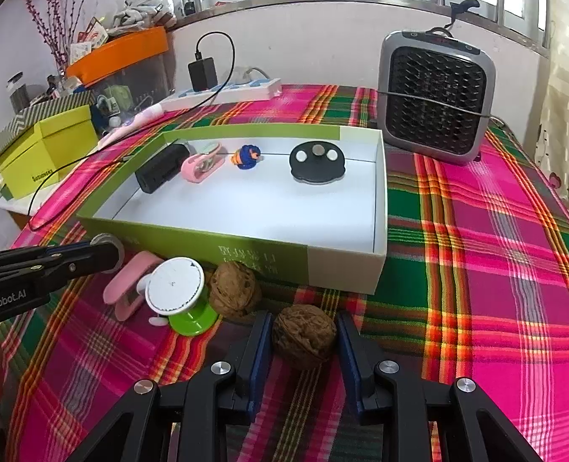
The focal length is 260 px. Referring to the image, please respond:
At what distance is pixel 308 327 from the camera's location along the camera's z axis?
10.2 cm

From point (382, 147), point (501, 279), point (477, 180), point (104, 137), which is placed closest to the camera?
point (501, 279)

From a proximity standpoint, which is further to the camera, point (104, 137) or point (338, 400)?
point (104, 137)

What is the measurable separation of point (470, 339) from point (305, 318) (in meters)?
0.10

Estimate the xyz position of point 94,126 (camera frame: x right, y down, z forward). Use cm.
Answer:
(-49.3, -28.1, 50.1)

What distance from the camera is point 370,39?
0.41 meters

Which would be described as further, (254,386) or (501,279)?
(501,279)

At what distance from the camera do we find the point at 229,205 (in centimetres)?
20.6

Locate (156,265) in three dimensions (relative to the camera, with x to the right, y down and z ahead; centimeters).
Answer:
(-8.1, 2.0, 14.9)

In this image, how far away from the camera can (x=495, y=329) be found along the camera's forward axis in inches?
4.21

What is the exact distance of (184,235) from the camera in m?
0.14

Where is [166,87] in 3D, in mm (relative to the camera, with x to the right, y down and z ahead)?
(-324, -395, 576)

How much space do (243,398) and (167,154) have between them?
0.785 feet

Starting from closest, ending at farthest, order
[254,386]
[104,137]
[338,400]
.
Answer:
[254,386] → [338,400] → [104,137]

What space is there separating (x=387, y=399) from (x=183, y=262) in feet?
0.37

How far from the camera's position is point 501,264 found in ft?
0.45

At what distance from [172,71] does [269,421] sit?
2.561ft

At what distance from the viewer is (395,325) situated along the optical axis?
0.400ft

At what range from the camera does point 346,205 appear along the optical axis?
0.19 metres

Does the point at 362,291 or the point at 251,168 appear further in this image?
the point at 251,168

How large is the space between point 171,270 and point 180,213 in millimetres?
94

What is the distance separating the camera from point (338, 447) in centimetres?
8.4

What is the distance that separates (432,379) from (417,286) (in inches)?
2.22
